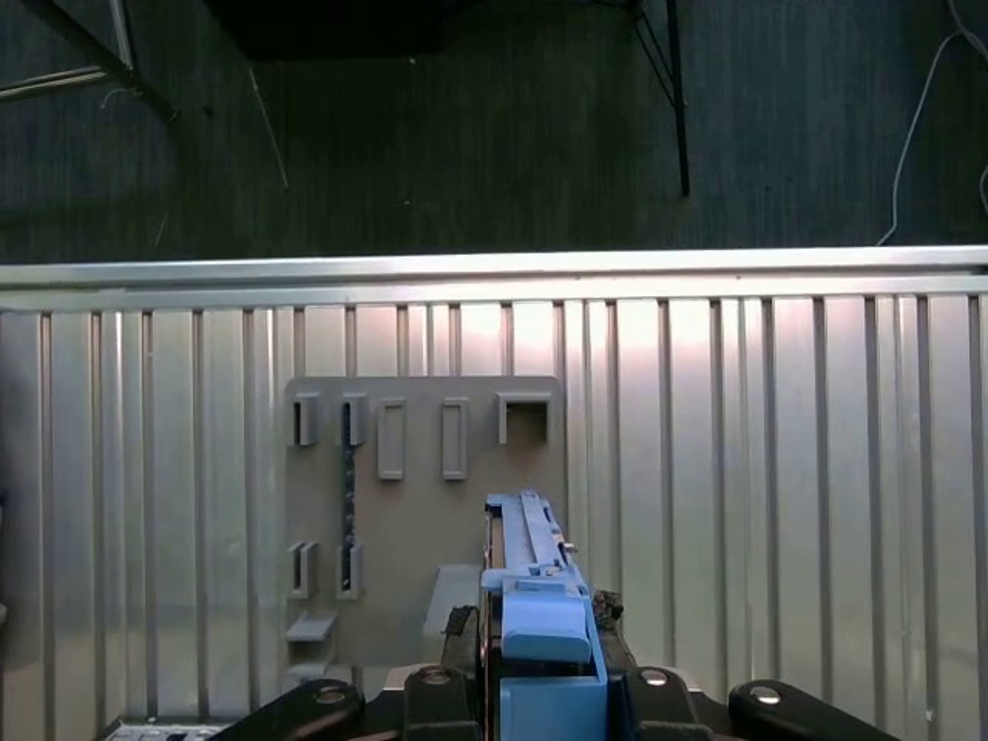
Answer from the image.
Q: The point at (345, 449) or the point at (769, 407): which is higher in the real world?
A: The point at (345, 449)
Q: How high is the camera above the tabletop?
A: Around 46.4 cm
